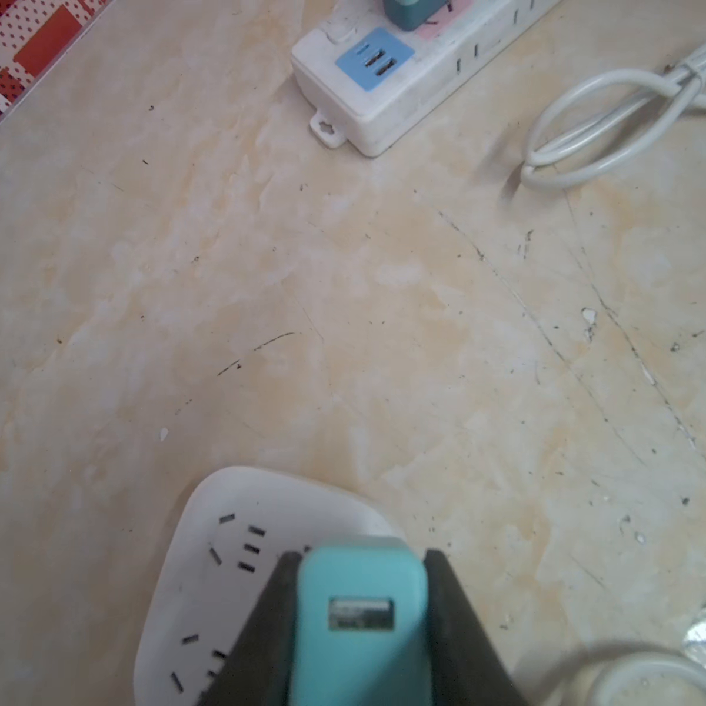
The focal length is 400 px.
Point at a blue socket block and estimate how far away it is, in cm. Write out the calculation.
Pixel: (370, 62)
Edge pixels: (350, 78), (398, 39)
Apparent size = sqrt((398 - 350)^2 + (78 - 39)^2) = 62 px
True size ≈ 3.3 cm
Depth = focal length * true size / apparent size = 400 * 3.3 / 62 = 21.3 cm
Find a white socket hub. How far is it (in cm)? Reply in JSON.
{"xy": [465, 35], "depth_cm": 21.3}
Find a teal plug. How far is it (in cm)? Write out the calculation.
Pixel: (362, 660)
Edge pixels: (296, 621), (426, 621)
Apparent size = 426 - 296 = 130 px
True size ≈ 2.4 cm
Depth = focal length * true size / apparent size = 400 * 2.4 / 130 = 7.4 cm
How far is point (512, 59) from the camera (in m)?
0.24
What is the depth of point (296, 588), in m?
0.08
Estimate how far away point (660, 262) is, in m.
0.18
